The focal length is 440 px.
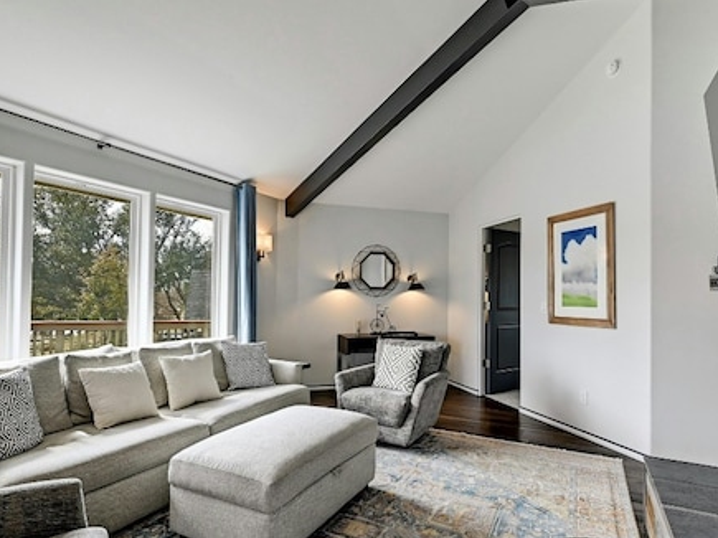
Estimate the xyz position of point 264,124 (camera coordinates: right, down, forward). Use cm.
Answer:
(-80, -122, 381)

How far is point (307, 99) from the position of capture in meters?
3.67

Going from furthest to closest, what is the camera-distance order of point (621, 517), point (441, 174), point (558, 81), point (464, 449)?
point (441, 174)
point (558, 81)
point (464, 449)
point (621, 517)

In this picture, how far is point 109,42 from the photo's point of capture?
101 inches

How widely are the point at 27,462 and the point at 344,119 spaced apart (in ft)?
11.2

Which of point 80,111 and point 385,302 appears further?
point 385,302

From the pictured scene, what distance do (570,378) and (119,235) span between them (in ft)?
13.5

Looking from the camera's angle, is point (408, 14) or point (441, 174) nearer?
point (408, 14)

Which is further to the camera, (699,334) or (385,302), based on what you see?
(385,302)

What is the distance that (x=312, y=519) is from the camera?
2068 millimetres

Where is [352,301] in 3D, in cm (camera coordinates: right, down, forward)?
(-9, 42, 566)

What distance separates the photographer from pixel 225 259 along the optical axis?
4.73 m

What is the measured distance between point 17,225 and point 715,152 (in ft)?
13.3

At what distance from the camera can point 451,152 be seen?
4839 mm

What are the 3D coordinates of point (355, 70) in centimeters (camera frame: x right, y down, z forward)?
(-3, -152, 348)

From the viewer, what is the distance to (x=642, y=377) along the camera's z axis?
3214 millimetres

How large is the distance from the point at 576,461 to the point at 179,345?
3.10 metres

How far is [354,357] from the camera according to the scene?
5.44m

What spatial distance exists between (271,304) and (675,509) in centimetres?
419

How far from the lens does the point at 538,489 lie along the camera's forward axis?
2679mm

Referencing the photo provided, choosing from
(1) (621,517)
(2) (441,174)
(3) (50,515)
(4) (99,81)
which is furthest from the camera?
(2) (441,174)

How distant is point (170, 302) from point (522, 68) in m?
3.78

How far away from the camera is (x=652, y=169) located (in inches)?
127
